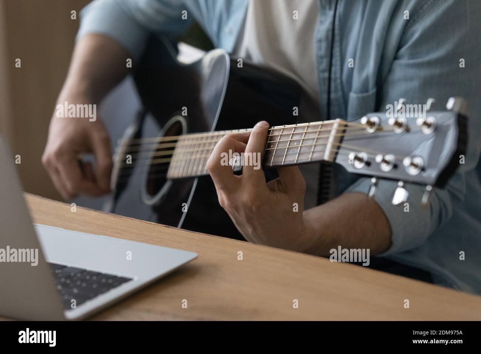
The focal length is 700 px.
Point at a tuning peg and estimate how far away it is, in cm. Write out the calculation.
Position in the image: (428, 120)
Endpoints: (425, 133), (430, 98)
Span in pixels = √((430 - 425)² + (133 - 98)²) = 35 px
Physical span ≈ 4.5 cm
Distance from the camera = focal length · physical span / span in pixels = 700 · 4.5 / 35 = 90.0 cm
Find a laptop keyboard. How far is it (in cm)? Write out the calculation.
Position in the image: (82, 283)
Endpoints: (55, 282), (131, 279)
Span in pixels = √((131 - 55)² + (282 - 279)²) = 76 px
Physical span ≈ 9.2 cm
Distance from the camera = focal length · physical span / span in pixels = 700 · 9.2 / 76 = 84.7 cm
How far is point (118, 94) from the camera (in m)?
1.725
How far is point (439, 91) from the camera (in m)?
1.231
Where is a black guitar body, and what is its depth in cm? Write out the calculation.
Position in the image: (195, 113)
Endpoints: (136, 217), (245, 61)
Span in pixels = √((245 - 136)² + (217 - 61)²) = 190 px
Physical span ≈ 37.9 cm
Distance from the camera = focal length · physical span / span in pixels = 700 · 37.9 / 190 = 139.6 cm
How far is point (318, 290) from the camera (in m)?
0.853
